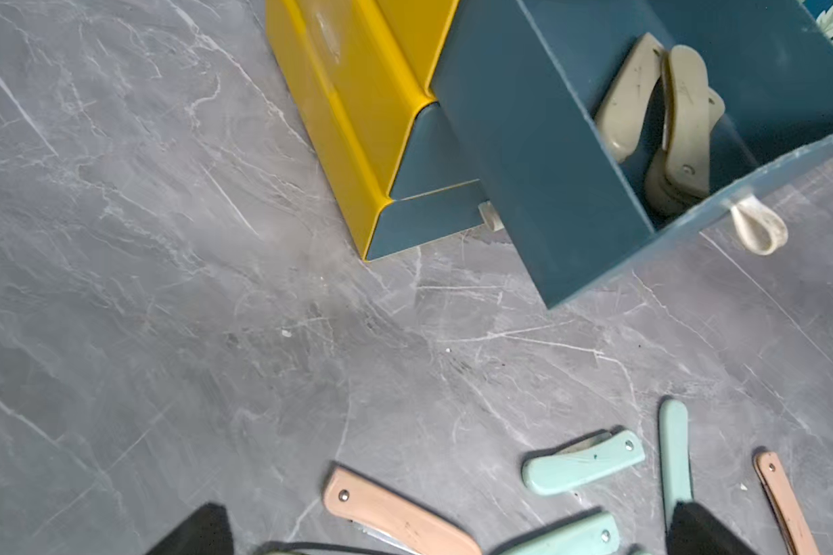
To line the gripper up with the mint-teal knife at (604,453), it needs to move ten centimetres to the right.
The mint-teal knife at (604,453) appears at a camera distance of thirty-two centimetres.
